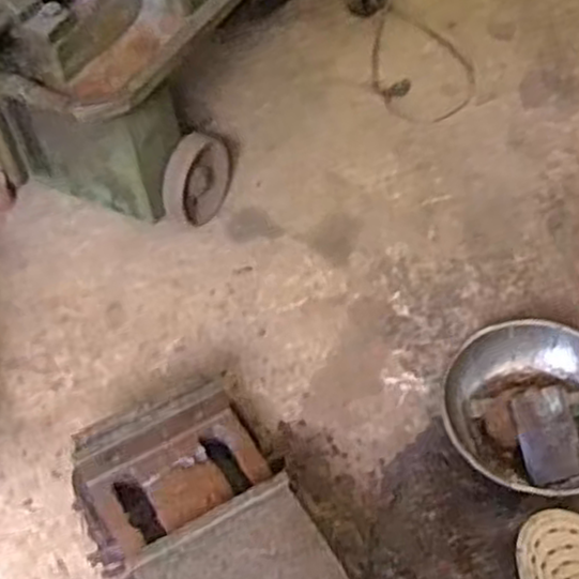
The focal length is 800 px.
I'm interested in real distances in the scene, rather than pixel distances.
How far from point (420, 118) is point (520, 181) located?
0.239 metres

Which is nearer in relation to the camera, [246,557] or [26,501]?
[246,557]

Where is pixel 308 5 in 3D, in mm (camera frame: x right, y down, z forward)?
(45, -525, 1615)

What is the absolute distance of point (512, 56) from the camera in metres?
1.580

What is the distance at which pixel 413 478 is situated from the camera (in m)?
0.977

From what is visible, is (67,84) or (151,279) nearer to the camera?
(67,84)

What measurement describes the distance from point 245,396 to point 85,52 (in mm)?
476

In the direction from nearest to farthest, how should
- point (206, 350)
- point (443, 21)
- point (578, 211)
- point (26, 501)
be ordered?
point (26, 501), point (206, 350), point (578, 211), point (443, 21)

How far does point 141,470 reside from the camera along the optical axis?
3.000ft

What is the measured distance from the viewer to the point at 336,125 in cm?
145.7

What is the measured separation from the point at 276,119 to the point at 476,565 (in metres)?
0.872

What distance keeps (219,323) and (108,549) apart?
1.205 ft

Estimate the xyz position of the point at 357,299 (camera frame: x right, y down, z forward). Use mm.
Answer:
(102, 16, 1180)

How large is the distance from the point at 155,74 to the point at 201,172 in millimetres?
200

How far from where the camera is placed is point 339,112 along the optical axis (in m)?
1.479

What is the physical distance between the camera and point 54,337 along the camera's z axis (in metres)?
1.167

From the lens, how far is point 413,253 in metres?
1.230

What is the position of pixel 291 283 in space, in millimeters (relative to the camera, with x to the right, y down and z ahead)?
(6, -6, 1208)

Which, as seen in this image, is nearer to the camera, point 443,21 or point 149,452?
point 149,452

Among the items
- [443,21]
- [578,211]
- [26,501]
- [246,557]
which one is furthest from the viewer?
[443,21]

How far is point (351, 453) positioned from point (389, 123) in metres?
0.679

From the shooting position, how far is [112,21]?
113.7 centimetres

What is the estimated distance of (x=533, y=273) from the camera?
3.867ft
